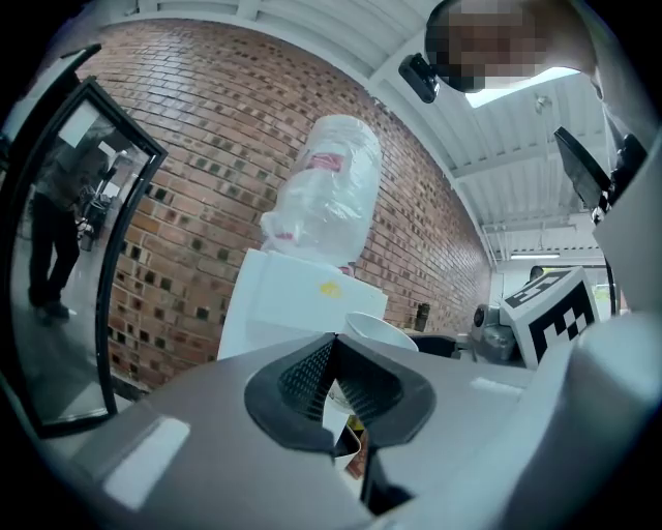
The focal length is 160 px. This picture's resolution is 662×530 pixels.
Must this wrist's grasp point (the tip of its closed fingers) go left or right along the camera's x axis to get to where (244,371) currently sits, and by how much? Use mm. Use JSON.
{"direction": "left", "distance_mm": 49}

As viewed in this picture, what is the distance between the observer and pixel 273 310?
20.6 centimetres

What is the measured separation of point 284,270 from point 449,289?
1.792 meters

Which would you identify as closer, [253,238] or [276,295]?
[276,295]

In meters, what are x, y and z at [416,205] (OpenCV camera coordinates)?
(0.640, -0.439, 1.090)

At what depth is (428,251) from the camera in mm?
1175

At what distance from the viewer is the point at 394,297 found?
3.117 feet

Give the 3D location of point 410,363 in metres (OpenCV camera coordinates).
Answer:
(0.038, 0.051, 0.065)

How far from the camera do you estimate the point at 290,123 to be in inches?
23.78

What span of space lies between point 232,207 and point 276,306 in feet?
1.655

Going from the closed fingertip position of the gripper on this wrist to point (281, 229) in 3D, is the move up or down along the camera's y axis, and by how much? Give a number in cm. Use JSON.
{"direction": "up", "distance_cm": 11.7}

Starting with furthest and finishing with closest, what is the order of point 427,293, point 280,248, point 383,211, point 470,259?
point 470,259, point 427,293, point 383,211, point 280,248

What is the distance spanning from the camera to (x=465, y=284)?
1.751m

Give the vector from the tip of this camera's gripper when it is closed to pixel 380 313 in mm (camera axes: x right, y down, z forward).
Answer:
(91, 55, 205)

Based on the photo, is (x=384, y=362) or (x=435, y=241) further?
(x=435, y=241)

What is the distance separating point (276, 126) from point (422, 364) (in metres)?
0.911

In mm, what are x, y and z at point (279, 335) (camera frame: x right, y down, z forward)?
(-79, 109, 211)

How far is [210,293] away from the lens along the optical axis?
0.475m

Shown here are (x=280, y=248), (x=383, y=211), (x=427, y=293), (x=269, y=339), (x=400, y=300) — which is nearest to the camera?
(x=269, y=339)

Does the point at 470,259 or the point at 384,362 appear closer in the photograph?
the point at 384,362

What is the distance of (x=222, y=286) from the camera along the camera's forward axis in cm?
49.9

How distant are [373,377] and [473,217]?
10.217ft

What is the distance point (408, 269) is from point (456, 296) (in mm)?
1144

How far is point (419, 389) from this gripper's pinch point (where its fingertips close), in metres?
0.069

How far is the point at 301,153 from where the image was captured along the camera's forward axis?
37.6 cm

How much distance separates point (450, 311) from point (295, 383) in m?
1.986

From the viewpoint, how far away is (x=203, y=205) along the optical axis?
455mm
